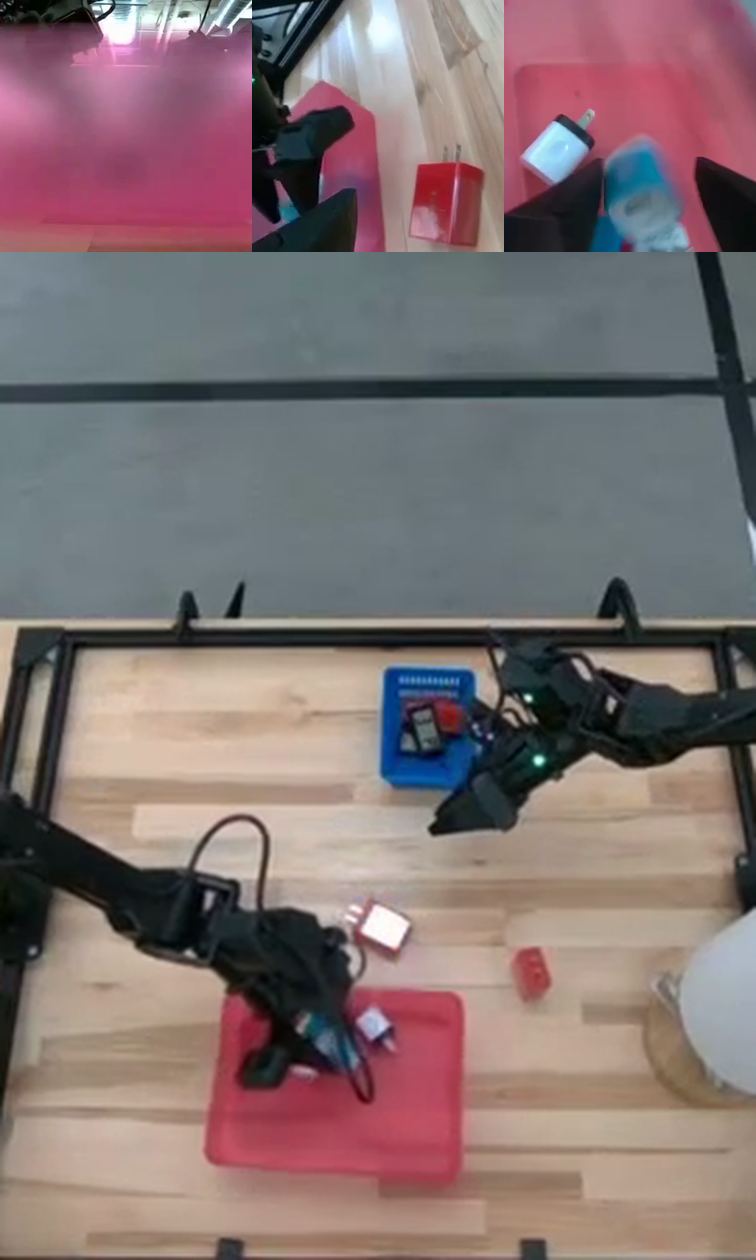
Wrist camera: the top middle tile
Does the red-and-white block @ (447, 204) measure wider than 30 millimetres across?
yes
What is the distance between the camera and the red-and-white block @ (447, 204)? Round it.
The camera is 0.24 metres from the red-and-white block @ (447, 204).
